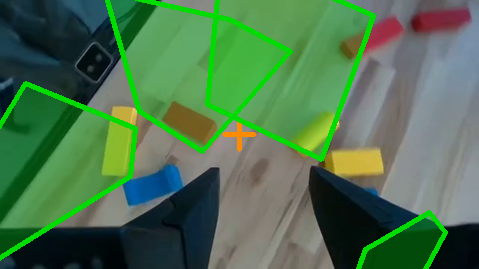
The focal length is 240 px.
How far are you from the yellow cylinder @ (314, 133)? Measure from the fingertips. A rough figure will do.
21 cm
